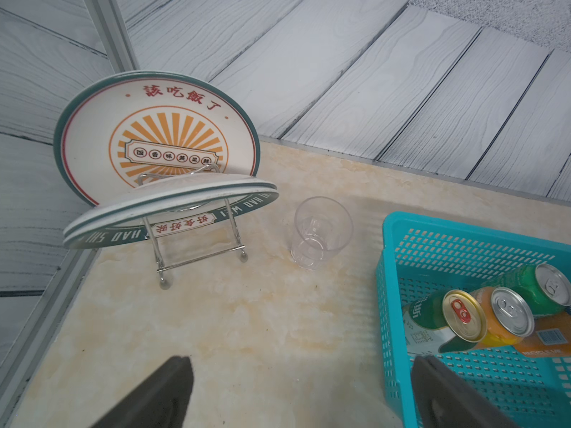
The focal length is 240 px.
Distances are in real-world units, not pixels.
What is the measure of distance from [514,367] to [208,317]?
0.46 meters

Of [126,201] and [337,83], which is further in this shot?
[337,83]

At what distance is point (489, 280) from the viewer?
362mm

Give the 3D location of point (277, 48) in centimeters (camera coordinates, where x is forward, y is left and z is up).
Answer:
(41.1, 1.2, 25.7)

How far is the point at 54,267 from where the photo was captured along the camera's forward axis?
35.9 centimetres

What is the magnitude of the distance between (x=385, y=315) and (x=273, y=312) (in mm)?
152

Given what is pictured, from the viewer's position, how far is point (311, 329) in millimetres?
332

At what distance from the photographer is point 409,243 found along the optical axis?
35.4cm

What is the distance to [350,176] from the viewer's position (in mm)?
493

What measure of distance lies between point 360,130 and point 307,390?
1.452ft

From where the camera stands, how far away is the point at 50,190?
0.34 meters

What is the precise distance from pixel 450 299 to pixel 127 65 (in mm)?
582

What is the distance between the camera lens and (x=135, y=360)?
285 millimetres

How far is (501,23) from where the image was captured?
34.5cm

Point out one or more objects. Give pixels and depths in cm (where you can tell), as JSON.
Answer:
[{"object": "clear cup", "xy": [321, 234]}, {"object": "wire rack", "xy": [200, 255]}, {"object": "sunburst plate", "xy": [151, 136], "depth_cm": 26.2}]

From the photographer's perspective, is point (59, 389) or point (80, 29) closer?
point (59, 389)

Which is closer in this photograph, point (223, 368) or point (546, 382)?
point (223, 368)

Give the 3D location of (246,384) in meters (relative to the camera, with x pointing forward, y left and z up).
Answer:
(0.288, 0.048, -0.197)
